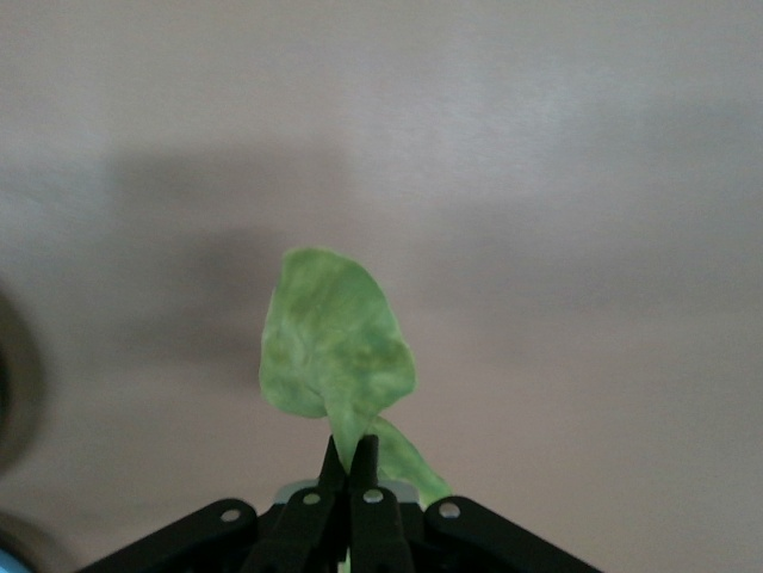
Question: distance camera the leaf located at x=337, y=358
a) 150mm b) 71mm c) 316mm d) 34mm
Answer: a)

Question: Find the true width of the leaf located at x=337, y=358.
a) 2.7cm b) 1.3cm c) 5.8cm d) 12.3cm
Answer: c)

